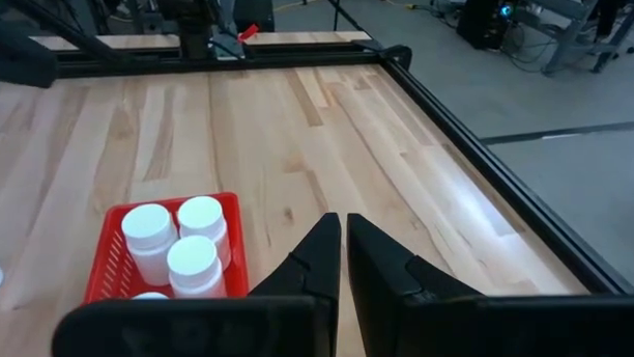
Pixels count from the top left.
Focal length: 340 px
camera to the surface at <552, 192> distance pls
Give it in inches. 69.4 in or so.
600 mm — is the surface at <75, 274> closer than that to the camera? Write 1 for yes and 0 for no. 1
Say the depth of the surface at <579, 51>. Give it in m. The surface at <579, 51> sits about 2.932 m away.
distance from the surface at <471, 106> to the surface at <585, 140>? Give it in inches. Best guess: 28.9 in.
